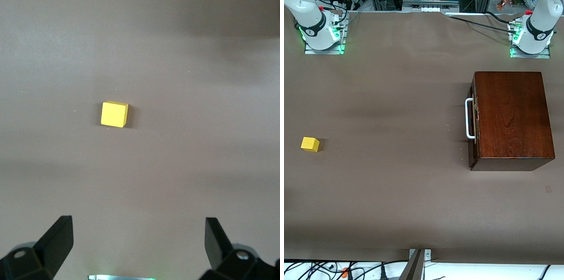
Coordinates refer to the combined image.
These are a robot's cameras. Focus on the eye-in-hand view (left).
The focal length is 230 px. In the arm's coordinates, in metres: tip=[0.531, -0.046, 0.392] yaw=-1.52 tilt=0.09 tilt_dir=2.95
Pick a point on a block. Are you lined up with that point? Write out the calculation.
Block: pixel (114, 114)
Spot straight below the gripper: (153, 132)
Gap right in the image ≈ -0.084 m
Gap up in the image ≈ 0.048 m
Image right, in the arm's axes = (cos(yaw), sin(yaw)) = (cos(-1.52), sin(-1.52)) = (0.051, -0.999)
Image up, in the arm's axes = (-sin(yaw), cos(yaw)) = (0.999, 0.051)
Move = gap right * image right + gap up * image up = -0.084 * (0.051, -0.999) + 0.048 * (0.999, 0.051) = (0.044, 0.086) m
Goal = tip + move = (0.531, -0.046) + (0.044, 0.086) = (0.575, 0.040) m
Distance to move = sqrt(0.044^2 + 0.086^2) = 0.097 m
Lined up (within 0.02 m)? 0.097 >= 0.02, so no
